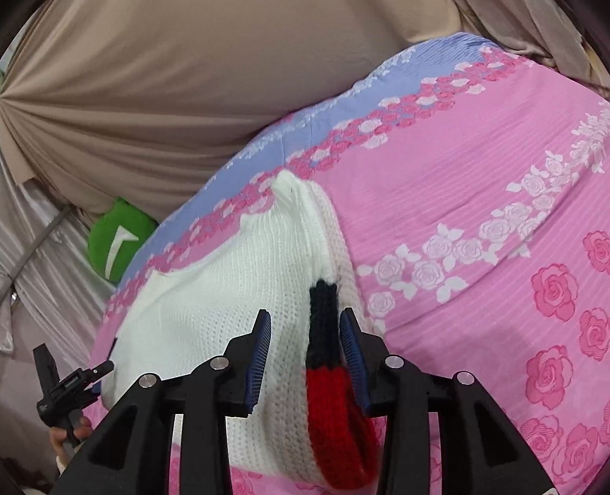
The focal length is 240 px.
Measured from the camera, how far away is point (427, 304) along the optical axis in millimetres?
125

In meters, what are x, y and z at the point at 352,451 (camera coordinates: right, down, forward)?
(0.022, 0.094, 0.081)

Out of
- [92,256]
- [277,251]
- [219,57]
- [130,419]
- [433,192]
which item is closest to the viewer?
[130,419]

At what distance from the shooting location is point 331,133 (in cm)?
34.5

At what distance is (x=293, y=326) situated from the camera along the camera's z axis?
15.0 cm

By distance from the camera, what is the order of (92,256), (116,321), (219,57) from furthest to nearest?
(92,256), (116,321), (219,57)

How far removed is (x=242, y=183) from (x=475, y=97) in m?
0.417

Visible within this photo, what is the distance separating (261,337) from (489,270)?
12.8 centimetres

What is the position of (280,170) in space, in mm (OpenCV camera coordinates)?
(-39, -125, 380)

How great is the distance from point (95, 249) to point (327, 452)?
98.2 centimetres

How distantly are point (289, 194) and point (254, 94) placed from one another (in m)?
0.381

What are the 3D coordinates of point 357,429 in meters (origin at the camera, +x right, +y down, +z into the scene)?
(0.025, 0.086, 0.090)

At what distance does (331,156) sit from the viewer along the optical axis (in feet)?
0.998

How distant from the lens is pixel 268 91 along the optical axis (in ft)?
1.490

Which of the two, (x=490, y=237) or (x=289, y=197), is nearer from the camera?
(x=490, y=237)

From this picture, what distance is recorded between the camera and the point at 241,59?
1.261ft

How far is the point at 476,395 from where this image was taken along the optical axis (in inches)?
2.05

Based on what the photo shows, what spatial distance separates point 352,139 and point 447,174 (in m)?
0.158

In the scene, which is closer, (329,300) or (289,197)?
(329,300)

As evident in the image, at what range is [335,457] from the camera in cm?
8.1

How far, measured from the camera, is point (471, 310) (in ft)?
0.350

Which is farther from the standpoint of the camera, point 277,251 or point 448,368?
point 277,251

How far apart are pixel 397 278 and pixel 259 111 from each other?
0.518m
